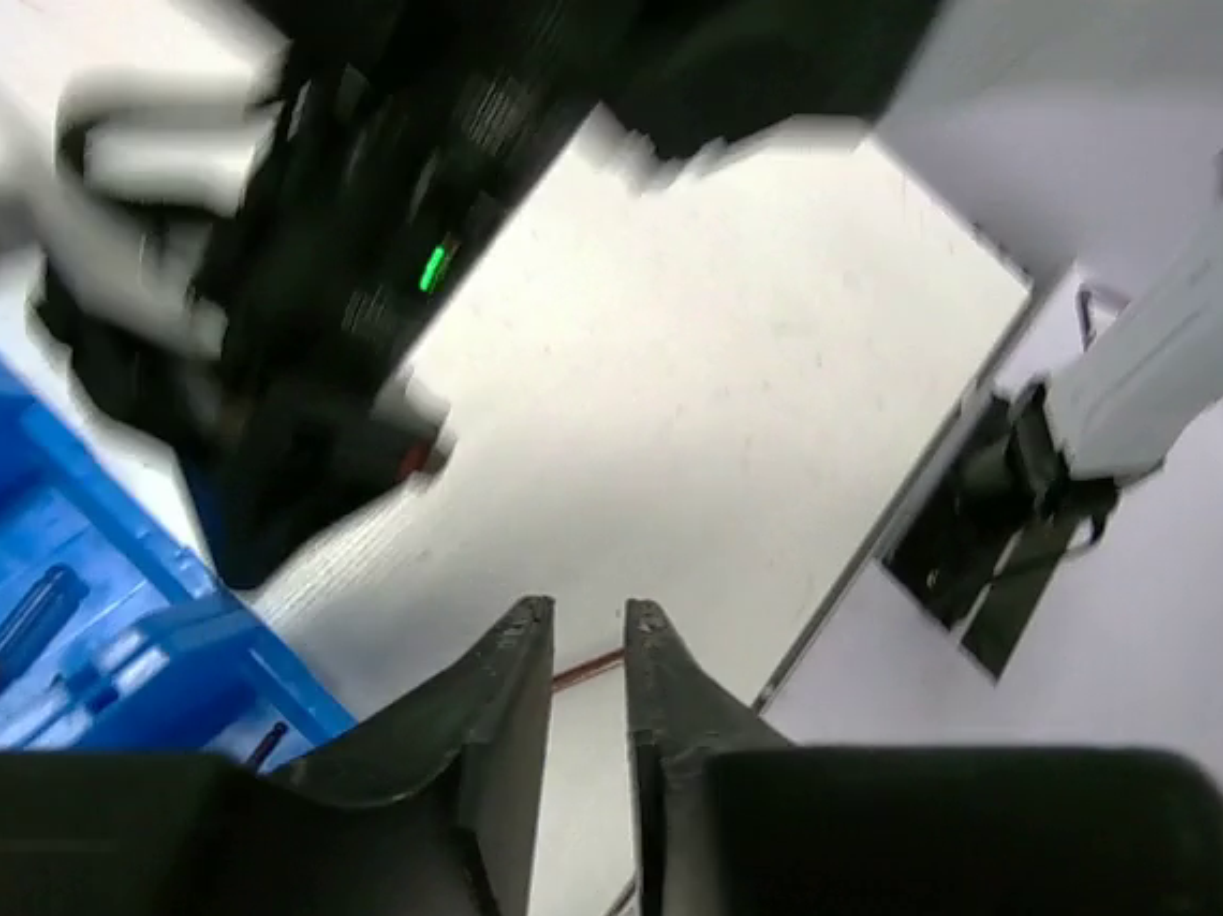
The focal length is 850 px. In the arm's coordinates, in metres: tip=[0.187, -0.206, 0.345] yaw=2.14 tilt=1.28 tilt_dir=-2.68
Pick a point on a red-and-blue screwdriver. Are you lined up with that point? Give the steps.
Red-and-blue screwdriver: pixel (48, 606)
Going straight down, the gripper lands at: (399, 775)
Gap right in the image ≈ -0.178 m
Gap up in the image ≈ 0.074 m
Image right, in the arm's axes = (cos(yaw), sin(yaw)) = (cos(2.14), sin(2.14)) = (-0.539, 0.842)
Image up, in the arm's axes = (-sin(yaw), cos(yaw)) = (-0.842, -0.539)
Move = gap right * image right + gap up * image up = -0.178 * (-0.539, 0.842) + 0.074 * (-0.842, -0.539) = (0.034, -0.190) m
Goal = tip + move = (0.187, -0.206) + (0.034, -0.190) = (0.221, -0.396) m
Distance to move = sqrt(0.034^2 + (-0.190)^2) = 0.193 m
Lined up (within 0.02 m)? 0.193 >= 0.02, so no
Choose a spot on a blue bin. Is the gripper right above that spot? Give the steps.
Blue bin: pixel (164, 666)
Going straight down, the gripper lands at: (399, 775)
Gap right in the image ≈ -0.104 m
Gap up in the image ≈ 0.029 m
Image right, in the arm's axes = (cos(yaw), sin(yaw)) = (cos(2.14), sin(2.14)) = (-0.539, 0.842)
Image up, in the arm's axes = (-sin(yaw), cos(yaw)) = (-0.842, -0.539)
Move = gap right * image right + gap up * image up = -0.104 * (-0.539, 0.842) + 0.029 * (-0.842, -0.539) = (0.032, -0.103) m
Goal = tip + move = (0.187, -0.206) + (0.032, -0.103) = (0.219, -0.309) m
Distance to move = sqrt(0.032^2 + (-0.103)^2) = 0.108 m
Lined up (within 0.02 m)? 0.108 >= 0.02, so no
